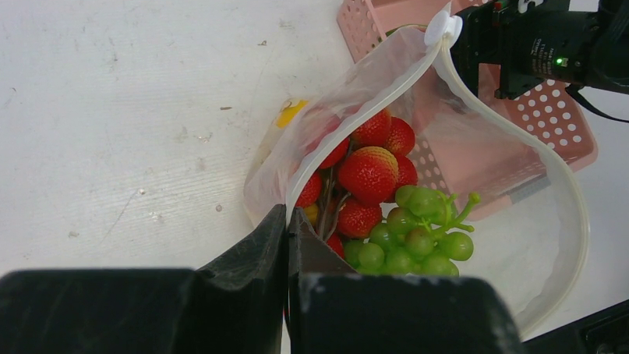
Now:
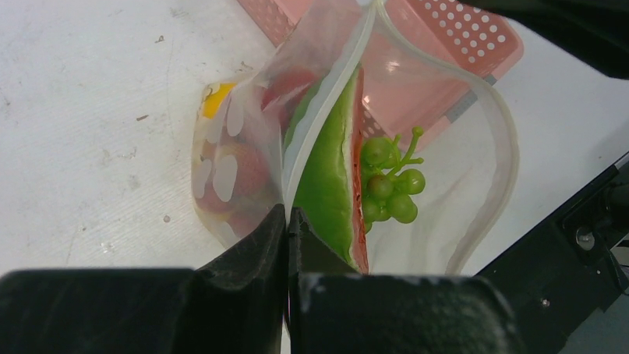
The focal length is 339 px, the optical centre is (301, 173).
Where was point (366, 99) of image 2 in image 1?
[433, 153]
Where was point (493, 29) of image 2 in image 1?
[571, 125]
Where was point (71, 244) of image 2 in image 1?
[127, 203]
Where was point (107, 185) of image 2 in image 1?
[175, 160]
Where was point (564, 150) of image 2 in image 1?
[604, 262]
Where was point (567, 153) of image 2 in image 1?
[606, 266]
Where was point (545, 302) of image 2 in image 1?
out of view
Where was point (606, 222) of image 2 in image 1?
out of view
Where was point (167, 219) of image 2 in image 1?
[219, 208]
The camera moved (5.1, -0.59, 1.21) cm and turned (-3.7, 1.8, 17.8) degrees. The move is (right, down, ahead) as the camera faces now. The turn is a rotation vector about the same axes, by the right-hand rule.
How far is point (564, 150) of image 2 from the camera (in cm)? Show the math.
Match in image 1: (604, 262)
Lens distortion: small
Without the rotation = (604, 262) rotated by (3.7, -1.8, -17.8) degrees = (593, 146)
Shift in x = 593 - 564 = 29 px
Pixels from centre = 593 - 301 = 292 px
Depth = (focal length * move right - pixels from centre * move ahead) / shift = (339 * 5.1 - 292 * 1.21) / 29 = (1728.9 - 353.32) / 29 = 1375.58 / 29 = 47.4 cm
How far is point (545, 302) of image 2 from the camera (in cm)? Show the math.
Match in image 1: out of view, so can't triangulate
Depth by eye ≈ 41.1 cm
